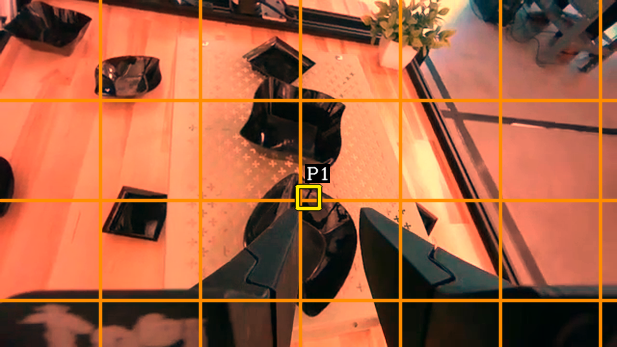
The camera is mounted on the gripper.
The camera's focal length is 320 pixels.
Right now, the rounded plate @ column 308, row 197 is 5.9 inches from the gripper tips.
